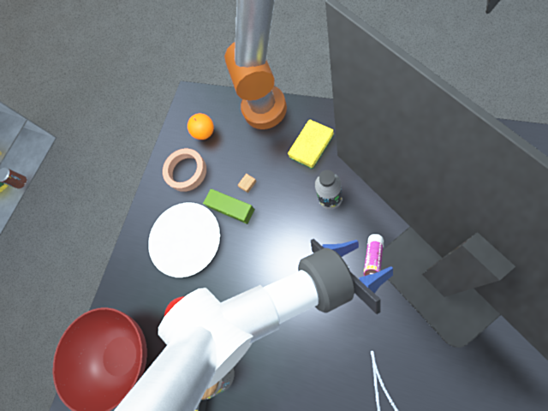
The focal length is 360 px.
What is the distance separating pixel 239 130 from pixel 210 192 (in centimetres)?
18.3

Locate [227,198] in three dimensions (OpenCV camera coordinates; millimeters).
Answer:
(-105, -16, 798)

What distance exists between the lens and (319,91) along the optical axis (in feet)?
5.450

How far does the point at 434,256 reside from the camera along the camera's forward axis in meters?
0.694

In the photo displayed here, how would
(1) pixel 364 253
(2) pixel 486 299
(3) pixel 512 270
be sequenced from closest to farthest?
(3) pixel 512 270
(2) pixel 486 299
(1) pixel 364 253

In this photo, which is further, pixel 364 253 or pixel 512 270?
pixel 364 253

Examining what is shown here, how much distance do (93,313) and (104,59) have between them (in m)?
1.750

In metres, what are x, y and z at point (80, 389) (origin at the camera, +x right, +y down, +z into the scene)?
(-0.393, 0.372, 0.722)

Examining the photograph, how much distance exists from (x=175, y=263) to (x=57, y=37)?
207.5cm

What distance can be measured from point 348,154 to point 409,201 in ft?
0.488

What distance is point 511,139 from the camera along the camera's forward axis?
0.287 meters

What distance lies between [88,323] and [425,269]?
70.0cm

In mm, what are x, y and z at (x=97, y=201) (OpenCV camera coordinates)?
(-853, -19, 1719)

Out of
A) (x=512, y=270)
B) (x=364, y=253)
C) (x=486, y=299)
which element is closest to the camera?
(x=512, y=270)

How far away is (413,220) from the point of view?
60.5 centimetres

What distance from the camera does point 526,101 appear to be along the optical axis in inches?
57.04

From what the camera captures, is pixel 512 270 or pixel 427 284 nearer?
pixel 512 270

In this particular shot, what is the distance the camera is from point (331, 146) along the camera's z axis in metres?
0.822

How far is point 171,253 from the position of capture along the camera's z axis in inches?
32.09

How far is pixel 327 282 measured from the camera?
14.58 inches

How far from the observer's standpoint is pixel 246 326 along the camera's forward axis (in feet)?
1.145

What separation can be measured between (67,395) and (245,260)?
1.417 ft
